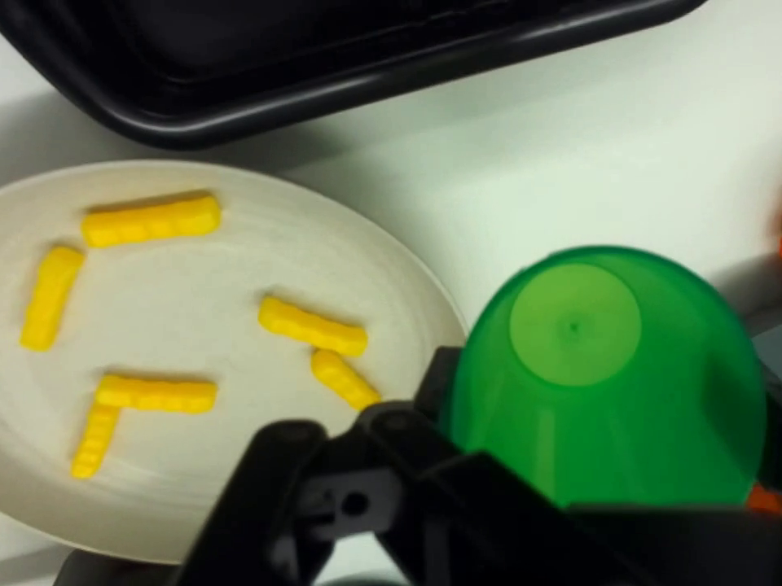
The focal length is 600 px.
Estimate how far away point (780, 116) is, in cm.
26.8
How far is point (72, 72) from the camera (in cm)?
18.9
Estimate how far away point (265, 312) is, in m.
0.276
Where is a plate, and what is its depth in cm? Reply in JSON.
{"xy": [167, 294], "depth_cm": 27.2}
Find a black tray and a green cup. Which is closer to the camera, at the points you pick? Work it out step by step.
Black tray: at (192, 72), depth ≈ 21.4 cm
Green cup: at (608, 397), depth ≈ 16.3 cm
Depths: 16.3 < 21.4
Closer: green cup
